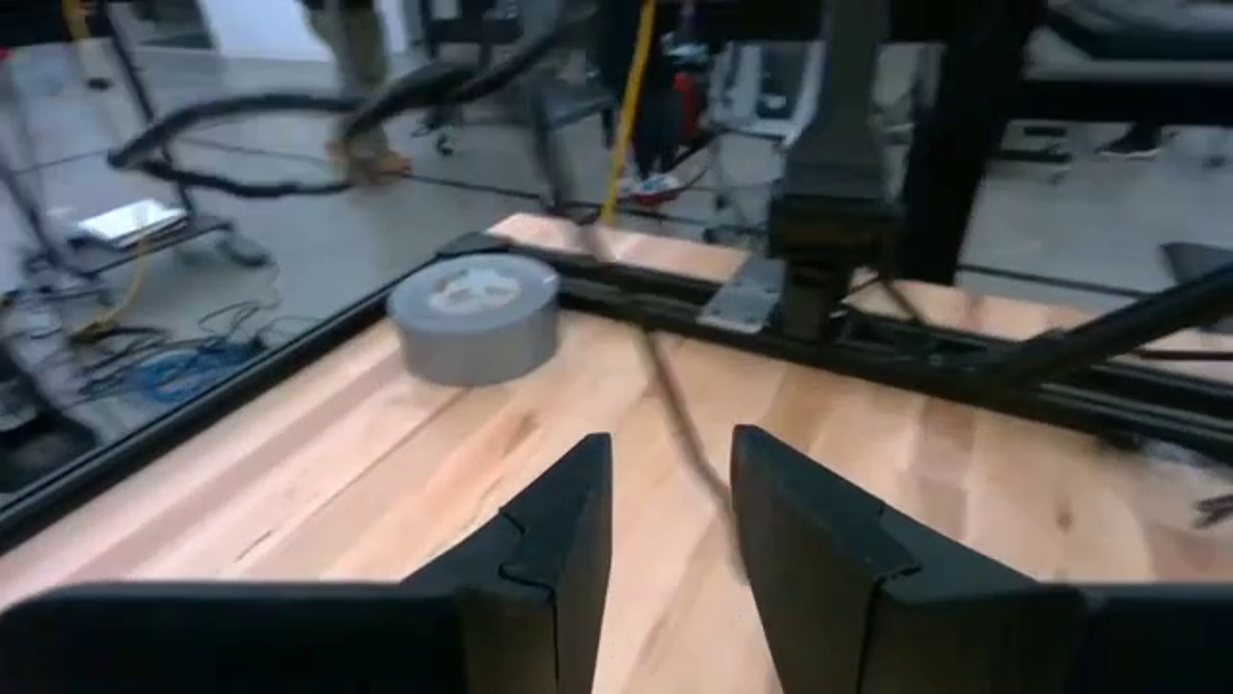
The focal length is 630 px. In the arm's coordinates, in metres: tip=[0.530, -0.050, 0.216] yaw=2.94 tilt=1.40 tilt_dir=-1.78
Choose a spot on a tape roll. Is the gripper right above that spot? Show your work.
Tape roll: pixel (474, 317)
Going straight down, the gripper lands: below the picture
Gap right in the picture ≈ -0.123 m
Gap up in the picture ≈ 0.343 m
Picture right, in the arm's axes = (cos(yaw), sin(yaw)) = (cos(2.94), sin(2.94)) = (-0.980, 0.200)
Picture up, in the arm's axes = (-sin(yaw), cos(yaw)) = (-0.200, -0.980)
Move = gap right · picture right + gap up · picture up = -0.123 · (-0.980, 0.200) + 0.343 · (-0.200, -0.980) = (0.052, -0.361) m
Target = tip + move = (0.530, -0.050) + (0.052, -0.361) = (0.582, -0.411) m
Length of the move = √(0.052² + (-0.361)²) = 0.365 m
Lined up (within 0.02 m)? 0.365 ≥ 0.02, so no
